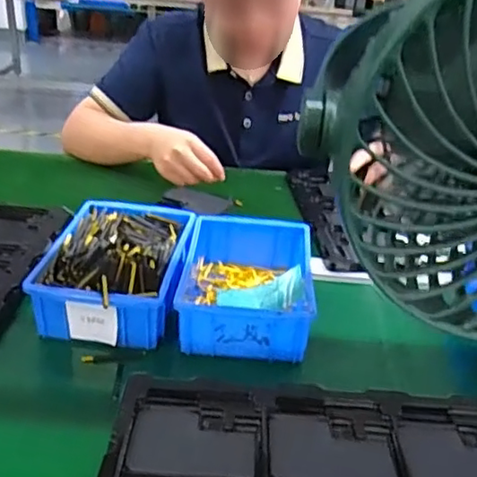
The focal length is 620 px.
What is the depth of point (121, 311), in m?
0.642
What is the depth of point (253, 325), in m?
0.649
